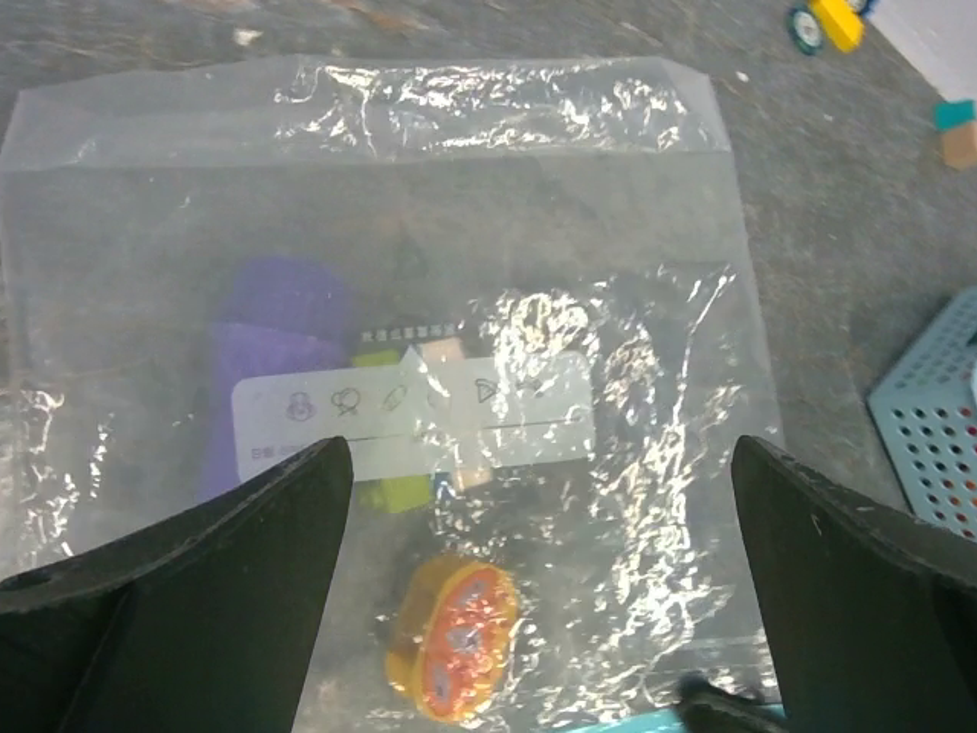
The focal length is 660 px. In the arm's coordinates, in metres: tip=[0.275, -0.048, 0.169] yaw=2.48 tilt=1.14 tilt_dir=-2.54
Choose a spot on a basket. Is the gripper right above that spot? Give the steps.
Basket: pixel (927, 397)
Going straight down, the gripper lands at: (339, 465)
Gap right in the image: about 0.381 m
Gap up in the image: about 0.047 m
Image right, in the arm's axes = (cos(yaw), sin(yaw)) = (cos(2.48), sin(2.48)) = (-0.789, 0.614)
Image up, in the arm's axes = (-sin(yaw), cos(yaw)) = (-0.614, -0.789)
Move = gap right * image right + gap up * image up = 0.381 * (-0.789, 0.614) + 0.047 * (-0.614, -0.789) = (-0.329, 0.197) m
Goal = tip + move = (0.275, -0.048) + (-0.329, 0.197) = (-0.054, 0.149) m
Length of the move = sqrt((-0.329)^2 + 0.197^2) = 0.383 m
Lined up (within 0.02 m)? 0.383 >= 0.02, so no
